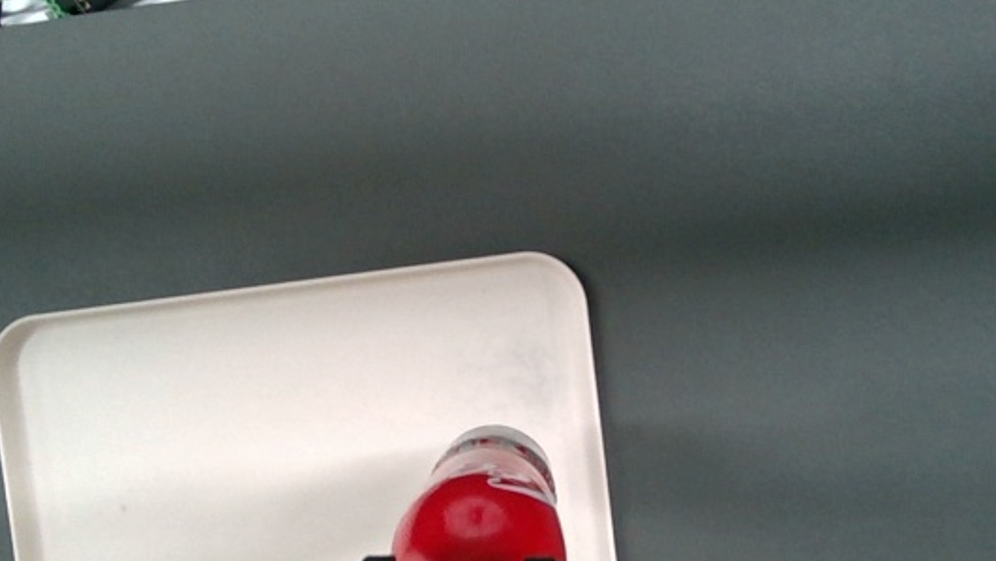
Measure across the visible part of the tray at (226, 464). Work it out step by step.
True size ≈ 38.4 cm
Edge pixels: (10, 519), (601, 437)
Size in pixels = √((601 − 10)² + (519 − 437)²) = 597 px
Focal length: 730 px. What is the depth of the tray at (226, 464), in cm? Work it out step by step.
Distance from the camera = focal length × true size ÷ size in pixels = 730 × 38.4 ÷ 597 = 47.0 cm
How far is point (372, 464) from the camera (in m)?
0.451
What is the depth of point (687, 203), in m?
0.435
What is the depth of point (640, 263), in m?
0.438
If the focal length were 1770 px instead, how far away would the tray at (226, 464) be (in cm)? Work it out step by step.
Distance from the camera = focal length × true size ÷ size in pixels = 1770 × 38.4 ÷ 597 = 113.8 cm
